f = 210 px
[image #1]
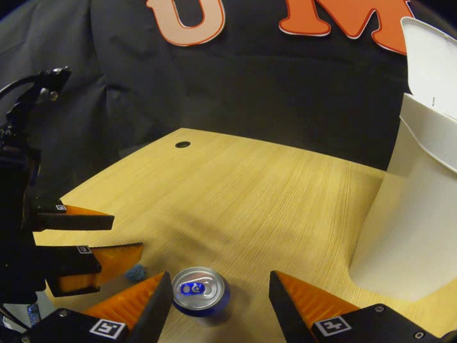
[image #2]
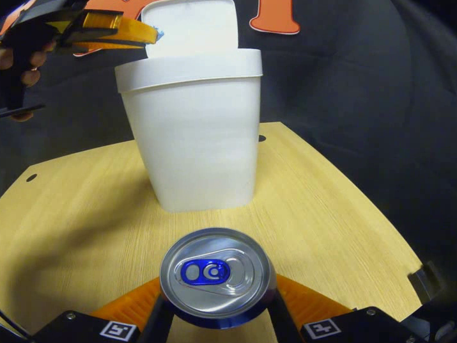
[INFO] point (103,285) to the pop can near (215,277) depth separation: 10.5 centimetres
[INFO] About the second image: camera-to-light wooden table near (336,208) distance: 31.8 centimetres
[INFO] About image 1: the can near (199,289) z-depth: 15.8 centimetres
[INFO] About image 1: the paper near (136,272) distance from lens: 26.2 centimetres
